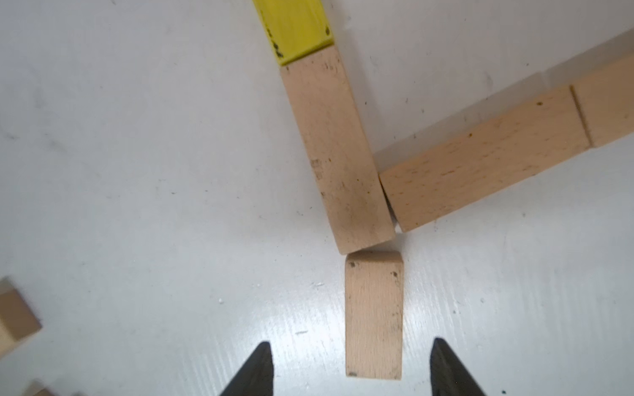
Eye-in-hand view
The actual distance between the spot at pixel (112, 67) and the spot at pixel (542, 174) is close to 23.0 centimetres.
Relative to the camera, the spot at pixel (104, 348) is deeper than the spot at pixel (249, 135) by 2.8 centimetres.
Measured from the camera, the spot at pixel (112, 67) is 16.1 centimetres away.
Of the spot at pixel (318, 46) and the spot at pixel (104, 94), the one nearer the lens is the spot at pixel (318, 46).
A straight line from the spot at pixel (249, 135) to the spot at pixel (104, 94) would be 8.2 centimetres long.
